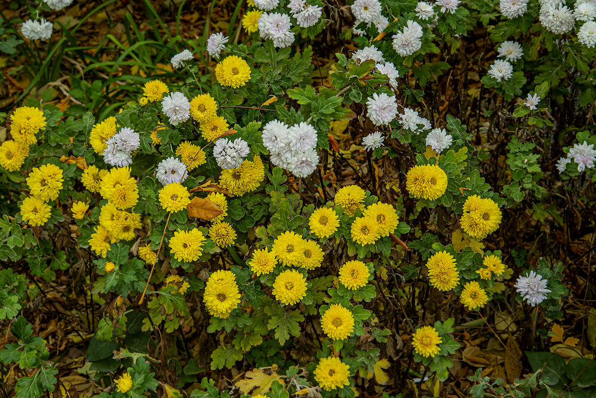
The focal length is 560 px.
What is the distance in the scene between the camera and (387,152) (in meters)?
2.12

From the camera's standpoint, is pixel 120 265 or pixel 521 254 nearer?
pixel 120 265

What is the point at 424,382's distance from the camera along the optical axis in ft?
7.72

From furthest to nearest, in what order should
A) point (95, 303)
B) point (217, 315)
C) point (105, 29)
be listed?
point (105, 29)
point (95, 303)
point (217, 315)

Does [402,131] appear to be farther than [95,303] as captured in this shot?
No

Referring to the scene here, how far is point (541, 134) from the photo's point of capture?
239 cm

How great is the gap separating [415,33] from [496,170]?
2.48 feet

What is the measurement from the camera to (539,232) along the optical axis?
8.49 feet

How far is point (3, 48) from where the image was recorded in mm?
2565

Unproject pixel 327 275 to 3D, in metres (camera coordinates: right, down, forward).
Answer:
(0.11, 0.28, 2.10)

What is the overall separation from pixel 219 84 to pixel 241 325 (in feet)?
2.89

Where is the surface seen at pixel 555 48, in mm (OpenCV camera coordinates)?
(1064, -622, 2308)

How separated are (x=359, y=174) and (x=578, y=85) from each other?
1044mm

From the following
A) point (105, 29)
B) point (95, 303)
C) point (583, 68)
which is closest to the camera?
point (583, 68)

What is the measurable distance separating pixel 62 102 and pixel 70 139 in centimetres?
154

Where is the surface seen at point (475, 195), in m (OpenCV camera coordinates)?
(0.63, -0.01, 1.99)

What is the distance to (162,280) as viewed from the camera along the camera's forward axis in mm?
2061

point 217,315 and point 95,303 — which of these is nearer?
point 217,315

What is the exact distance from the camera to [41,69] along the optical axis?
3.48m

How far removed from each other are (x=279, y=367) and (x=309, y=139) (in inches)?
37.1

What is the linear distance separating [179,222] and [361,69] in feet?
2.57

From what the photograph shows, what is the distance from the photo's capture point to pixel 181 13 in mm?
3979

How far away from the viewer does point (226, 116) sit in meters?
2.06
